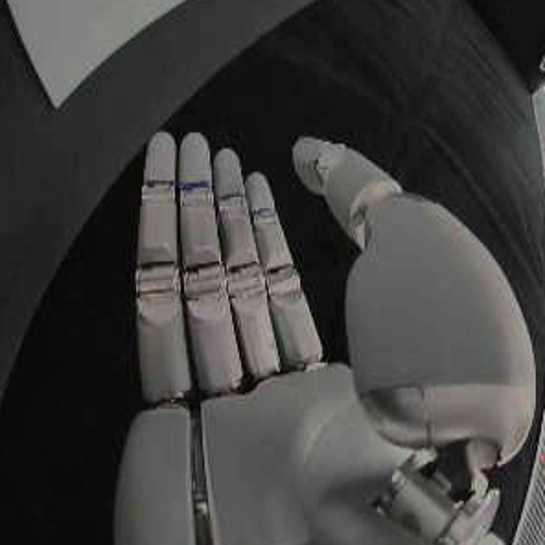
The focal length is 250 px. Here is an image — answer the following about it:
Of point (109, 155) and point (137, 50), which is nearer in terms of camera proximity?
point (137, 50)

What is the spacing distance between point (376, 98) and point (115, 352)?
0.940m

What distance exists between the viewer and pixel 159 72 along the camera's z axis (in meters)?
0.190

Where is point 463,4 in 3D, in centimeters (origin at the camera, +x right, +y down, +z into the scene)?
(161.9, -189.7, 116.1)

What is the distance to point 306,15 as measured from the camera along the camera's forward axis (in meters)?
0.697

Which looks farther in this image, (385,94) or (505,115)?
(505,115)

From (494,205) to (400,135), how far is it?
2.070 ft

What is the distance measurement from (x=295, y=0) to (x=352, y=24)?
704 mm

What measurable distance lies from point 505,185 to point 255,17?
143.1 cm

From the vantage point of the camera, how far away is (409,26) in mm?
860

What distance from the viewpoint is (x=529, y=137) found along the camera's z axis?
1115mm

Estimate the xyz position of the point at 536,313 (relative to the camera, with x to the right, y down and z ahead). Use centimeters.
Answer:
(140.9, 26.3, 83.1)

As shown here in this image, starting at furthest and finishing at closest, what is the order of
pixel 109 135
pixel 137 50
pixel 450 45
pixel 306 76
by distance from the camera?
pixel 450 45 → pixel 306 76 → pixel 109 135 → pixel 137 50

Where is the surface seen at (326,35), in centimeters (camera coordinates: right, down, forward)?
(17.1, -69.2, 70.8)

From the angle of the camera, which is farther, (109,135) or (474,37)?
(474,37)

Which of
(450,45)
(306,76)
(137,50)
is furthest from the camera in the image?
(450,45)

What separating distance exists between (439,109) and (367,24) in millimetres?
454

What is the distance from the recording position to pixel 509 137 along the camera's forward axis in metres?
0.987

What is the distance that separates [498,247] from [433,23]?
1176 mm

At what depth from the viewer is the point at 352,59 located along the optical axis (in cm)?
72.1

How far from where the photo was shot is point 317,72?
2.180 feet

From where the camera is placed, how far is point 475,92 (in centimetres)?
94.0

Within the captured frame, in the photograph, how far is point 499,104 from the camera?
40.33 inches
